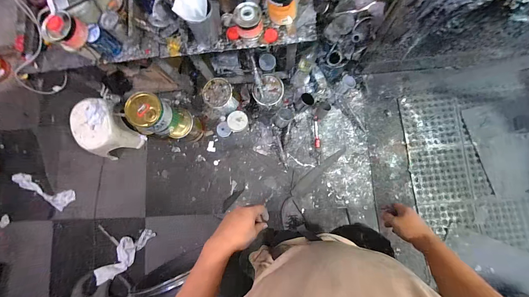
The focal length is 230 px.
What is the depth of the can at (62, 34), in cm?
77.5
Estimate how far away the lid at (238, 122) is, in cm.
128.6
